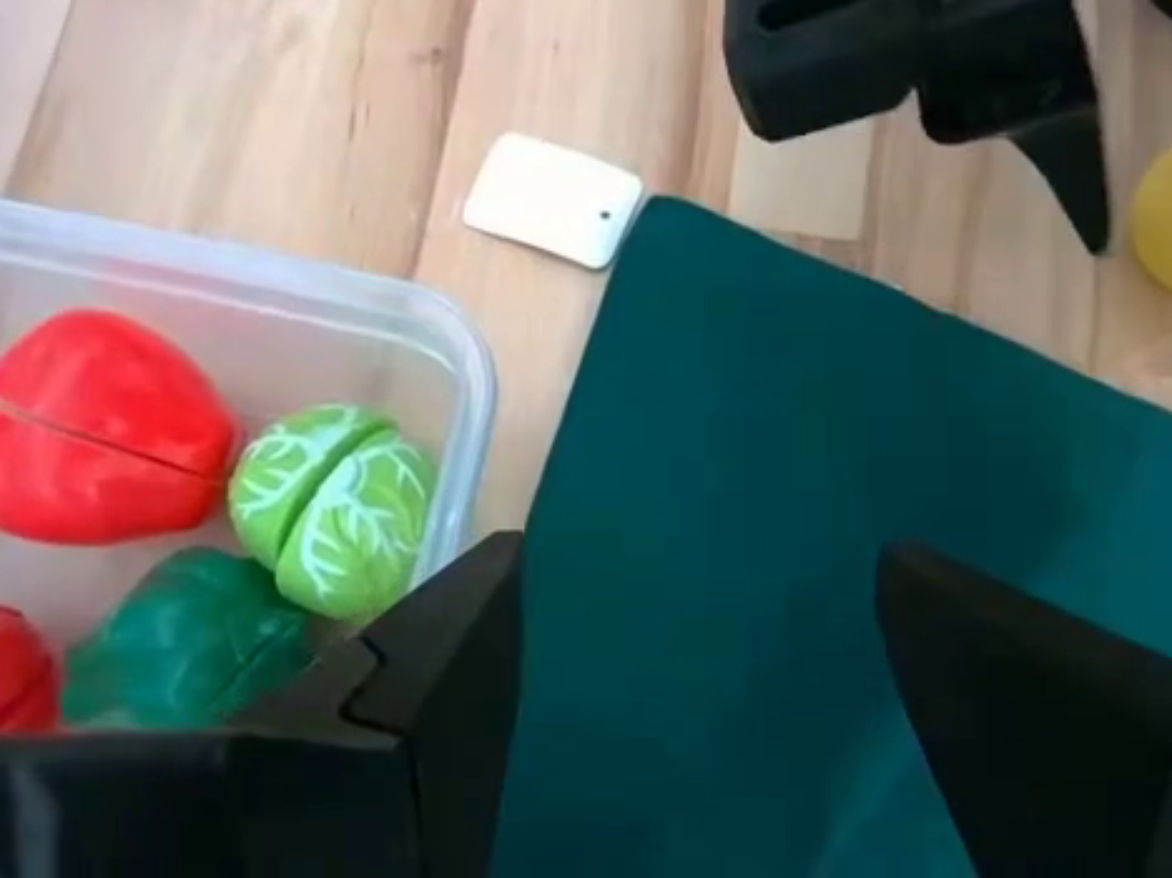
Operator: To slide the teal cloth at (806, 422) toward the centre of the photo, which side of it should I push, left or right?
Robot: right
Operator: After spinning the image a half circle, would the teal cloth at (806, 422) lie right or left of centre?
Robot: left
